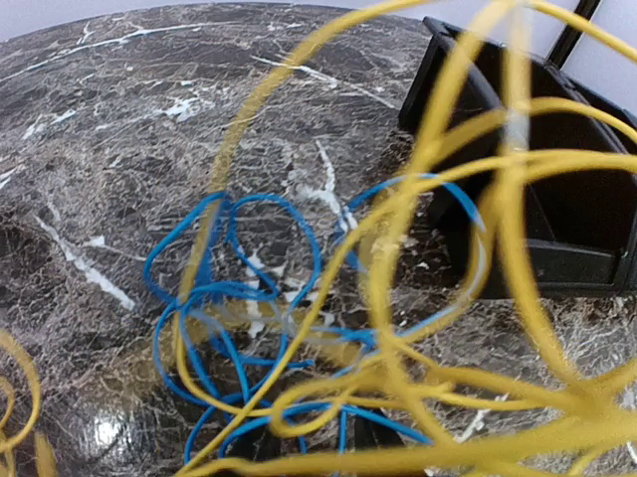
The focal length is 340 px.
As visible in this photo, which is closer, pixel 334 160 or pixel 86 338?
pixel 86 338

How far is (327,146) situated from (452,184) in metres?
0.083

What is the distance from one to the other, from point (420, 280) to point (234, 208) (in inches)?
3.94

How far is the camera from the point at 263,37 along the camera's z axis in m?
0.290

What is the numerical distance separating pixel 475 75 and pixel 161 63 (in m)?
0.238

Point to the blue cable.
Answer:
(205, 294)

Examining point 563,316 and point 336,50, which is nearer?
point 563,316

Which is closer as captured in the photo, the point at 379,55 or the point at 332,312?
the point at 332,312

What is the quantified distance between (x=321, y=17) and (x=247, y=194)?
30.4 centimetres

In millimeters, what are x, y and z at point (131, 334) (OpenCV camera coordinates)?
(-74, 39, 125)

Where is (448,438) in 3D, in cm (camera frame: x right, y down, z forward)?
(5.8, 8.4, 11.9)

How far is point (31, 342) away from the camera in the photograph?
0.363 ft

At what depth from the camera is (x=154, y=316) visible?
131 millimetres

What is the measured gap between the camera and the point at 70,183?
6.30 inches

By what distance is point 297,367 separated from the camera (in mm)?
130

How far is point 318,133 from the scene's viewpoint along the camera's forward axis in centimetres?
21.4

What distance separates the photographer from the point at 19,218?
14.1 centimetres

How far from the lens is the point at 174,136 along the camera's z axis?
192mm
